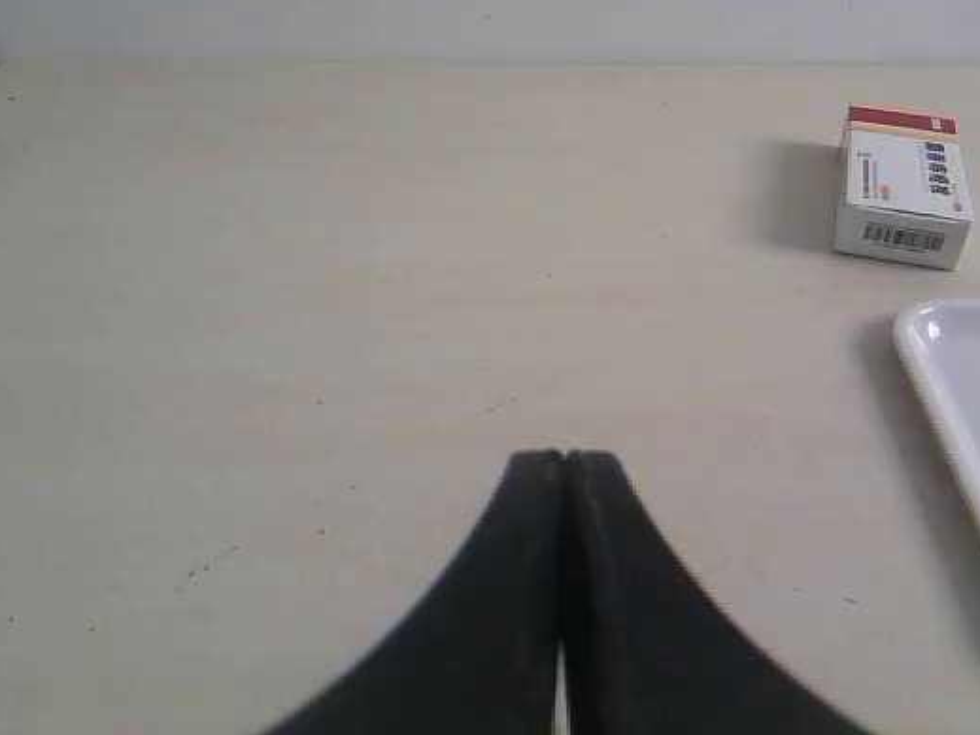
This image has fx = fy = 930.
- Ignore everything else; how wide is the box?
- 62 mm
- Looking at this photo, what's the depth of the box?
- 470 mm
